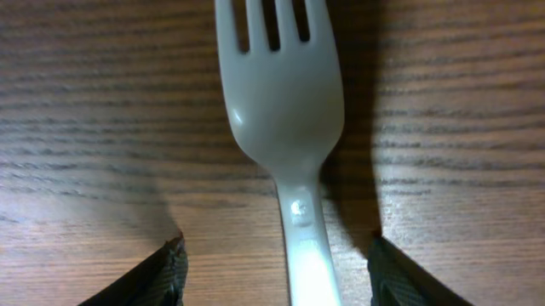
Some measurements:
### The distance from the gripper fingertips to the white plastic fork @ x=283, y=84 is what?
59 mm.

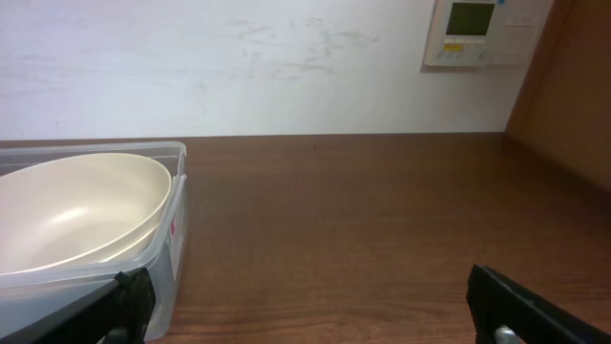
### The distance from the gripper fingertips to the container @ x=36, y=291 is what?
184 mm.

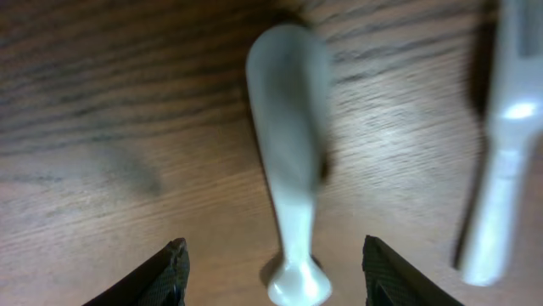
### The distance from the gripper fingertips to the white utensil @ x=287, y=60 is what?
63 mm.

